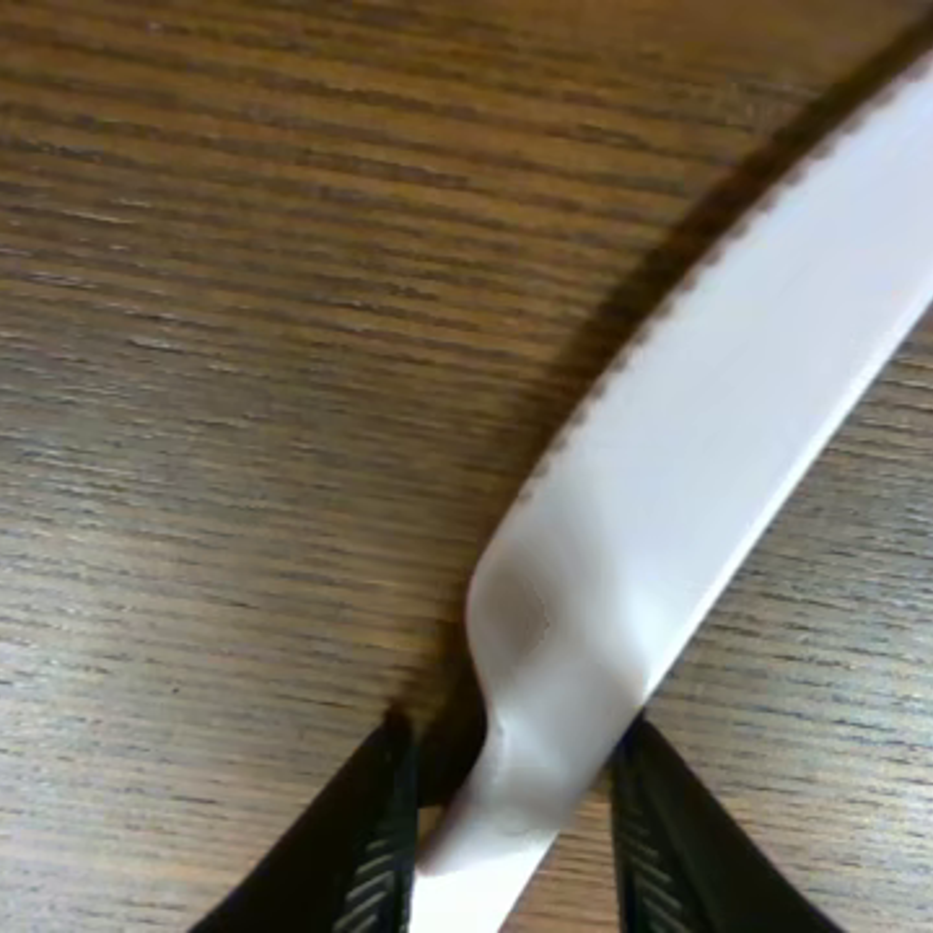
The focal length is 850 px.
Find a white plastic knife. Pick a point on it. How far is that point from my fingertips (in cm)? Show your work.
Where the fingertips would meet: at (513, 766), depth ~ 9.5 cm
White plastic knife: at (706, 423), depth ~ 7.7 cm
Forward = object depth - fingertip depth = 7.7 - 9.5 = -1.8 cm
Right of the fingertips ~ 1.8 cm
Down from the fingertips ~ -3.8 cm
Distance = sqrt(forward**2 + right**2 + down**2) = sqrt((-1.8)**2 + 1.8**2 + (-3.8)**2) = 4.6 cm
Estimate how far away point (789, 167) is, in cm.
7.1
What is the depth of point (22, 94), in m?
0.069
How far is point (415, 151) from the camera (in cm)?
7.1
